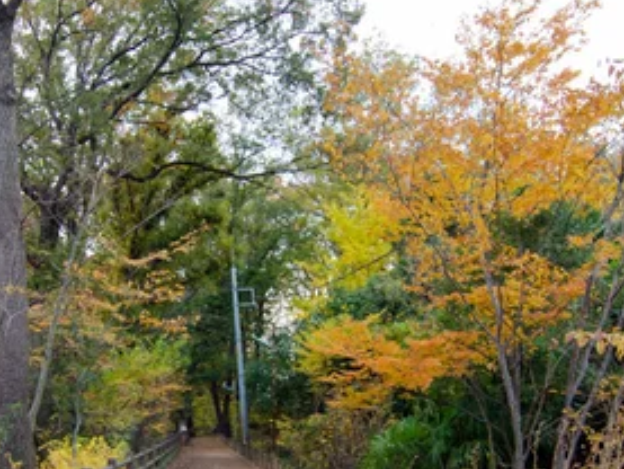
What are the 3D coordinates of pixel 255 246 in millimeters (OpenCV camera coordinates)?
(-2888, 694, 36870)

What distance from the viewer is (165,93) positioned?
18737 millimetres

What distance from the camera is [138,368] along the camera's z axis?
17361 mm

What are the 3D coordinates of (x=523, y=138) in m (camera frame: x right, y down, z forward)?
(1.85, -0.82, 6.62)

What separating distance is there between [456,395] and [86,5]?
11.6 meters

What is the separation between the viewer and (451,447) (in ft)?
32.5

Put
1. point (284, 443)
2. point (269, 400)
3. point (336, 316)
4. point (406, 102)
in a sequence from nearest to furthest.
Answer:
point (406, 102) → point (336, 316) → point (284, 443) → point (269, 400)

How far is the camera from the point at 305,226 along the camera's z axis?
118 feet

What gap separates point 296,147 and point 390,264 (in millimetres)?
3793

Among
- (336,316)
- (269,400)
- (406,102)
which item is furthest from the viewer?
(269,400)

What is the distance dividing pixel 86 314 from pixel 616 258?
8.98 m

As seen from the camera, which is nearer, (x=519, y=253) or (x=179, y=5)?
(x=519, y=253)

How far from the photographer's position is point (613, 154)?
22.1ft

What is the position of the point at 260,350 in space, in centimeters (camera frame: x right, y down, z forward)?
(-221, 492, 3021)

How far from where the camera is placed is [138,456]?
14.8 metres

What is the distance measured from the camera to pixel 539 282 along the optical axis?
7045mm

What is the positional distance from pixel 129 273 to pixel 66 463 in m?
9.00

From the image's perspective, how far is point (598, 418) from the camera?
27.8ft

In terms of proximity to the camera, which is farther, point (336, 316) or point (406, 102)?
point (336, 316)

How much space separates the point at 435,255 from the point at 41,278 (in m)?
11.4

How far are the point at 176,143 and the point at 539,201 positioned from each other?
648 inches

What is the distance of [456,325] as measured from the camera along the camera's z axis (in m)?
8.21
